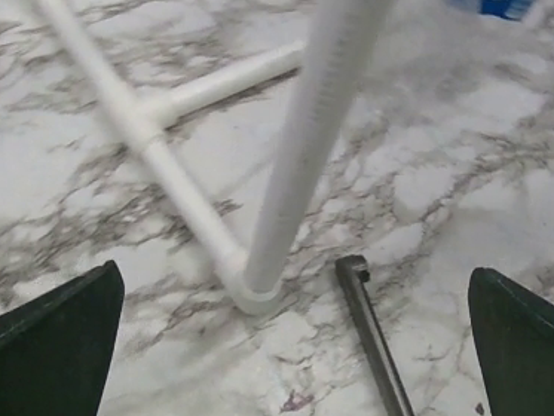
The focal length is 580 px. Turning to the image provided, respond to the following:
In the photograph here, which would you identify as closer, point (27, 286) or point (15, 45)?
point (27, 286)

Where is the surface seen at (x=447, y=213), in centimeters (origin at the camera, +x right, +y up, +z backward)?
(15.9, -0.5, -53.1)

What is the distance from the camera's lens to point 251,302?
0.427 meters

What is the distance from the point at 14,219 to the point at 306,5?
0.369 m

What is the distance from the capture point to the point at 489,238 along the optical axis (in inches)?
20.63

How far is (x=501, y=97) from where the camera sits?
1.996 feet

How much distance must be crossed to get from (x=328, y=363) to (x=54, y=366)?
35.9cm

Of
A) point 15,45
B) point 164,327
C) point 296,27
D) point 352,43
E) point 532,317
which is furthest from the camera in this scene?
point 296,27

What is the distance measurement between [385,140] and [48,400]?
483 millimetres

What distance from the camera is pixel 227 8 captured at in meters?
0.616

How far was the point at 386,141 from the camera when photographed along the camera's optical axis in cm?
56.1

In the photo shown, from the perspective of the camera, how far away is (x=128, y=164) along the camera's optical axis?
0.512m

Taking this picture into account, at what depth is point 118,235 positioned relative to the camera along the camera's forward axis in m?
0.480

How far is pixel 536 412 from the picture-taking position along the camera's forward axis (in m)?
0.099

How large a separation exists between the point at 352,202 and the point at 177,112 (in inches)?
6.86

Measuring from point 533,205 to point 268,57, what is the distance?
294 mm

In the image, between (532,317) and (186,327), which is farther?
(186,327)

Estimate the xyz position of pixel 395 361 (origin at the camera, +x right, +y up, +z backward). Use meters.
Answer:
(0.095, -0.123, -0.459)

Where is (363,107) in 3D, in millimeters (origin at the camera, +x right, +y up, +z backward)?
(86, 100, -575)

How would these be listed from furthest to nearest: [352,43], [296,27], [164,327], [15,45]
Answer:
1. [296,27]
2. [15,45]
3. [164,327]
4. [352,43]

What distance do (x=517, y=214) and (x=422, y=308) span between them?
0.145 m

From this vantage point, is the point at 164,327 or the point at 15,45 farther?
the point at 15,45

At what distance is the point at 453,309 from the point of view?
1.596 feet
